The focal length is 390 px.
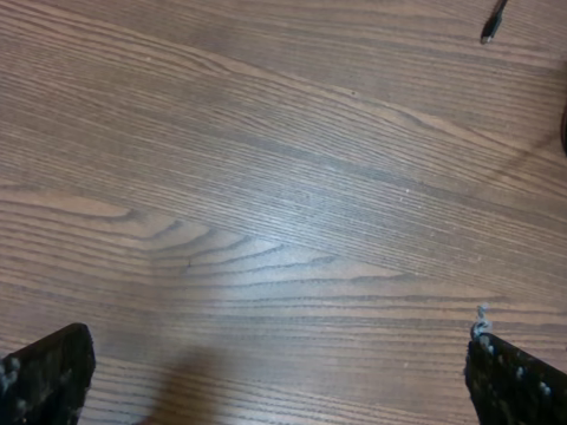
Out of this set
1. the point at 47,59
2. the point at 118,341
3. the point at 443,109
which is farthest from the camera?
the point at 443,109

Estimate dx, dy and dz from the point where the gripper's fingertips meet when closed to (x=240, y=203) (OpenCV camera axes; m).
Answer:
(-0.038, -0.042, 0.249)

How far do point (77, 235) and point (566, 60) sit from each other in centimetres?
53.8

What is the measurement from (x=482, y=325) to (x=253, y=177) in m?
0.260

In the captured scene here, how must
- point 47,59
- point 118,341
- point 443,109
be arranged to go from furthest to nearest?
point 443,109 > point 47,59 > point 118,341

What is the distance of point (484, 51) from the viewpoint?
0.412m

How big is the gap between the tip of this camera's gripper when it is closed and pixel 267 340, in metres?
0.249

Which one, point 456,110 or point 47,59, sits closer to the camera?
point 47,59

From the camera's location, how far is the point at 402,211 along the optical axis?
0.369m

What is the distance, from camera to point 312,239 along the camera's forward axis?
13.80 inches

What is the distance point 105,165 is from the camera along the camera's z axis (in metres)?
0.331

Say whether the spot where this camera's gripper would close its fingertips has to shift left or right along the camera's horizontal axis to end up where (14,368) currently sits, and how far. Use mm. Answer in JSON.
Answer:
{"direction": "left", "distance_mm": 48}

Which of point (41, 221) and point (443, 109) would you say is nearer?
point (41, 221)

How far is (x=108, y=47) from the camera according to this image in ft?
1.136

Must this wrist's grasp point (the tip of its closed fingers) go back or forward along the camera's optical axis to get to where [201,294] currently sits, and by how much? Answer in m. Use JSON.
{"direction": "forward", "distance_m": 0.233}

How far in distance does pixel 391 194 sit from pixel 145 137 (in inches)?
9.17

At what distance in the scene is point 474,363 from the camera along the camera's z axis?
93mm

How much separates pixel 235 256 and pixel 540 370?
0.280 meters

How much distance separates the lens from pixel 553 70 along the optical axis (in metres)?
0.423

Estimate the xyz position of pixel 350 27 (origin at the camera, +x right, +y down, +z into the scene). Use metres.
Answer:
(0.068, -0.188, 0.389)

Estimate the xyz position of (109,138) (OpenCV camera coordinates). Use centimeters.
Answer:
(-15.2, -6.4, 33.4)

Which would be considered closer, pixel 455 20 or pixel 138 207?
pixel 138 207

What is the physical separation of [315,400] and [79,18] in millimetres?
401

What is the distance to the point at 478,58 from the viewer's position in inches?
16.09

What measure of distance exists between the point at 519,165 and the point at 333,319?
254 millimetres

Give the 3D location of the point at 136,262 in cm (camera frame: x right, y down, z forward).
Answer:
(-12.4, 4.2, 32.3)

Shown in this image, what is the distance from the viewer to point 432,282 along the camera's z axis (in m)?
0.363
